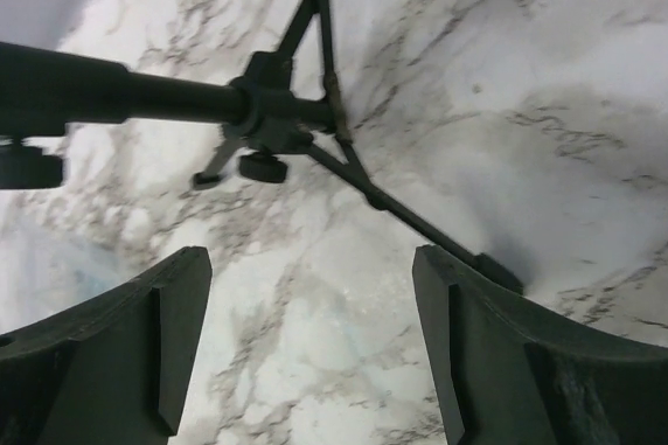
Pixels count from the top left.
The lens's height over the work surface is 8 inches.
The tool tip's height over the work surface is 3 inches.
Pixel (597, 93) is 0 inches above the work surface.
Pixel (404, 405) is 0 inches above the work surface.
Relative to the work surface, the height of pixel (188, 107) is 4 inches.
